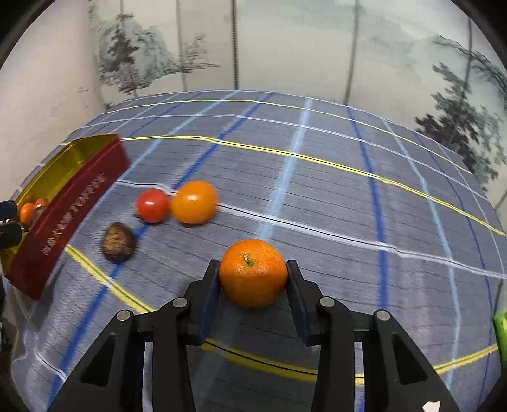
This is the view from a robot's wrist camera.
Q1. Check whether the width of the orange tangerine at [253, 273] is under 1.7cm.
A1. no

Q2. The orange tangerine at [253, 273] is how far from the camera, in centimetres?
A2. 9.4

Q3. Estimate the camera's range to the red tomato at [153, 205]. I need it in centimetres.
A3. 14.5

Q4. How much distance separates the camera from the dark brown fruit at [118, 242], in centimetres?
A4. 12.6

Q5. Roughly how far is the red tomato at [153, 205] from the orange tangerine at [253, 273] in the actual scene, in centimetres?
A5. 10.3

